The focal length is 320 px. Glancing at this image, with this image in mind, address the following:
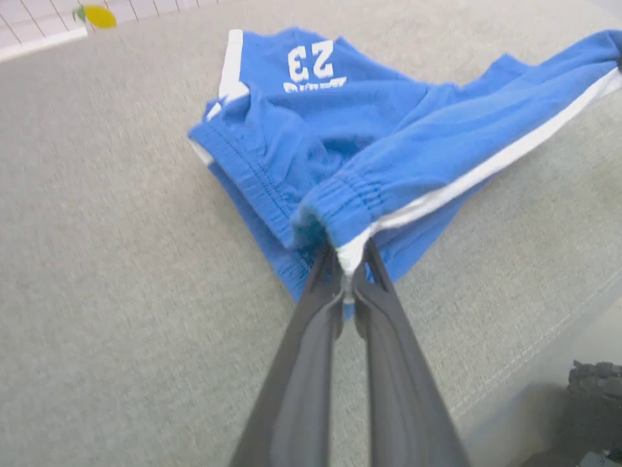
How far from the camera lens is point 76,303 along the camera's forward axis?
19.7 centimetres

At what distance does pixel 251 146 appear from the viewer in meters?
0.188

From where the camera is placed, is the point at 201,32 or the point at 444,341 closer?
the point at 444,341

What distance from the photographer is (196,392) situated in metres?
0.184

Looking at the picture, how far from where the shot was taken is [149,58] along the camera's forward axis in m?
0.300

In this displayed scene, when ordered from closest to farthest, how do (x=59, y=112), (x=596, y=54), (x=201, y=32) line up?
1. (x=596, y=54)
2. (x=59, y=112)
3. (x=201, y=32)

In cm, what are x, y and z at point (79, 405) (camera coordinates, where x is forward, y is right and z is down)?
(17.8, -12.5, 9.3)

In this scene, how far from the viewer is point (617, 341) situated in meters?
0.535

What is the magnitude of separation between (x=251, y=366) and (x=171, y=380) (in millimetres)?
44

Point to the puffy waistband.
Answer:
(343,200)

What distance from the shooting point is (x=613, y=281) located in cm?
23.6

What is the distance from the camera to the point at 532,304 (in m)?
0.221

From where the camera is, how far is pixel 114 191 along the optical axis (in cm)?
22.9

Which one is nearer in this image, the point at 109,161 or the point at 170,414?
the point at 170,414

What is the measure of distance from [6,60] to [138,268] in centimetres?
27.7

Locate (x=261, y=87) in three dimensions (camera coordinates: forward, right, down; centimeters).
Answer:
(26.9, -4.2, -12.6)

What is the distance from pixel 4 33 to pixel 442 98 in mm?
902

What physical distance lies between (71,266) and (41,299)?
0.079 feet
